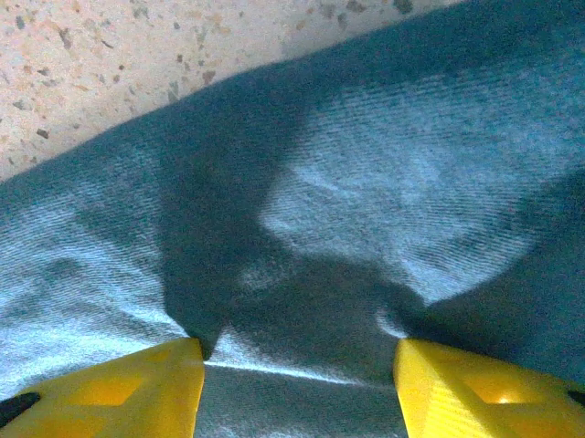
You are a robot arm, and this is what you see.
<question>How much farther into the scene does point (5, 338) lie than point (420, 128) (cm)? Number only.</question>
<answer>3.9</answer>
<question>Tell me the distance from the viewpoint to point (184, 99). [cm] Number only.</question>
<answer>7.3</answer>
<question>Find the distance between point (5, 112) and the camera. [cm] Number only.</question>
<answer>8.2</answer>
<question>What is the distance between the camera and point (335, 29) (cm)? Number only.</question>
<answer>6.5</answer>
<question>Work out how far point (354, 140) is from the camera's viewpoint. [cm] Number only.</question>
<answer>6.7</answer>
